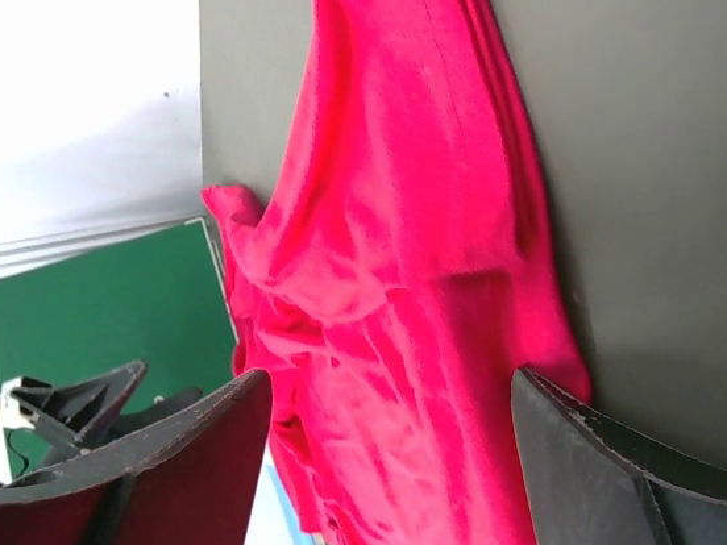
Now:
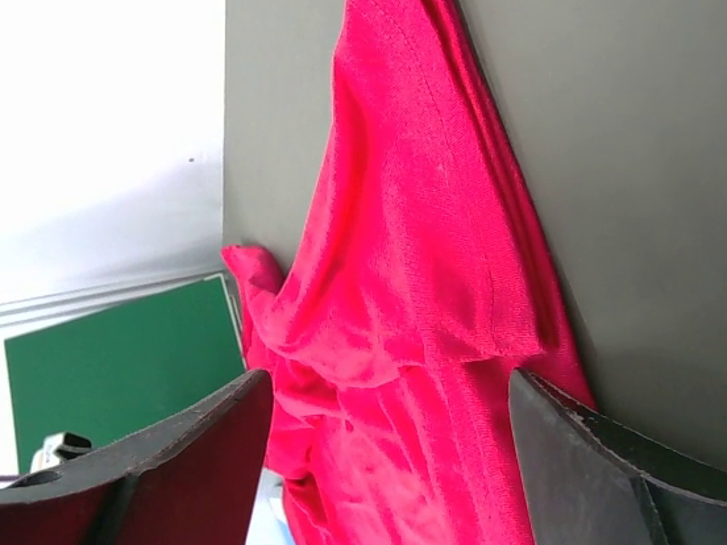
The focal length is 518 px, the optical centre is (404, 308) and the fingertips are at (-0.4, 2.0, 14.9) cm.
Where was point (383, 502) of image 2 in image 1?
[369, 436]
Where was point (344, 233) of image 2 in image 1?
[327, 154]
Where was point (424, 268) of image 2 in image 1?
[407, 185]
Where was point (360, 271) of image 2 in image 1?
[344, 195]
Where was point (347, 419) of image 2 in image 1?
[332, 355]
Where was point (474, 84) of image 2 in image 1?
out of view
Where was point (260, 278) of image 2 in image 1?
[241, 215]
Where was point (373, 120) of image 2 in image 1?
[356, 23]
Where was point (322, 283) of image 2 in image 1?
[305, 209]
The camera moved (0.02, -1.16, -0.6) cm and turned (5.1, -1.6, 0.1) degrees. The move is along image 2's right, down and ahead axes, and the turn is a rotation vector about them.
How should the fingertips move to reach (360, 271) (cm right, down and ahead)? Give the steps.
In image 1: (344, 195)
Lens distortion: small
With the camera's turn undone = (344, 195) rotated by (-5.1, 1.6, -0.1) degrees = (359, 243)
Parallax in y = 243 - 271 = -28 px
Pixels from centre = 243 - 308 = -65 px
Depth = (focal length * move down - pixels from centre * move ahead) / parallax = (518 * (-1.16) - (-65) * (-0.6)) / (-28) = (-600.88 - 39) / (-28) = -639.88 / (-28) = 22.9 cm
Right of the camera = (x - centre x) * depth / focal length = (360 - 404) * 22.9 / 518 = -1.9 cm
Down from the camera = (y - centre y) * depth / focal length = (271 - 308) * 22.9 / 518 = -1.6 cm
Offset = (right, down, depth) - fingertips = (-1.9, -1.6, 22.9) - (-0.4, 2.0, 14.9) = (-1.5, -3.6, 8.0) cm
Would the fingertips close on that exact spot? no
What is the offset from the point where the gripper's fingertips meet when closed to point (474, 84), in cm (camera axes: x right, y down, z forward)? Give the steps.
In image 1: out of view, so can't triangulate
Depth: about 13.6 cm
Right of the camera = (x - centre x) * depth / focal length = (474 - 404) * 13.6 / 518 = 1.8 cm
Down from the camera = (y - centre y) * depth / focal length = (84 - 308) * 13.6 / 518 = -5.9 cm
Offset = (right, down, depth) - fingertips = (1.8, -5.9, 13.6) - (-0.4, 2.0, 14.9) = (2.2, -7.9, -1.3) cm
Would the fingertips close on that exact spot? no
